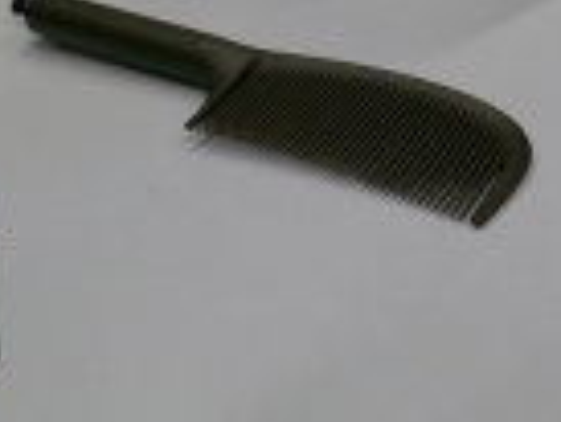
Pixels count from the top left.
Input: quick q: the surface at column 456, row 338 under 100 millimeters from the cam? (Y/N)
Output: N
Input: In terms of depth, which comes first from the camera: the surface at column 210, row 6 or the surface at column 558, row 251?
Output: surface at column 558, row 251
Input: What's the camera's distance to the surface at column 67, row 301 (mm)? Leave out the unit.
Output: 240
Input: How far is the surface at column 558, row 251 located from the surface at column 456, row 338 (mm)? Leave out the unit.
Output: 41
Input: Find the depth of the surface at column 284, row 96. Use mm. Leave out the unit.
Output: 294
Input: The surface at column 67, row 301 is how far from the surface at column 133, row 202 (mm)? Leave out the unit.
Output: 43
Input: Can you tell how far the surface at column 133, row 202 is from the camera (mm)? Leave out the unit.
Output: 271
